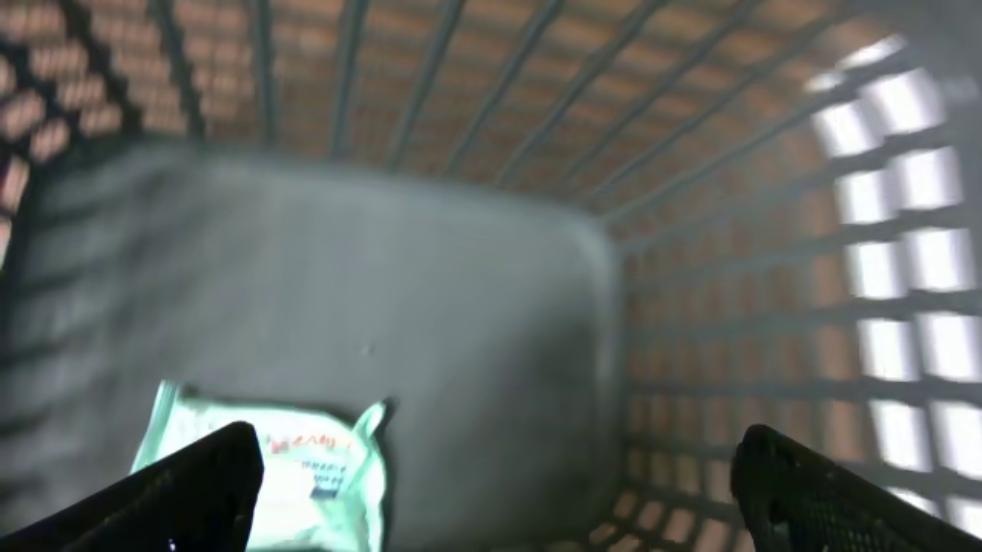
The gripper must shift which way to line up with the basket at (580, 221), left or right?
That's right.

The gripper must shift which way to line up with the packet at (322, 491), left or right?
That's left.

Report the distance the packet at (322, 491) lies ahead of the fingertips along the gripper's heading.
About 11.1 centimetres, forward only.

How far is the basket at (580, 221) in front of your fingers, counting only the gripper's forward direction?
It's 28.5 centimetres.

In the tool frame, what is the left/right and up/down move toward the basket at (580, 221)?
It's 6.5 centimetres right and 5.6 centimetres down.

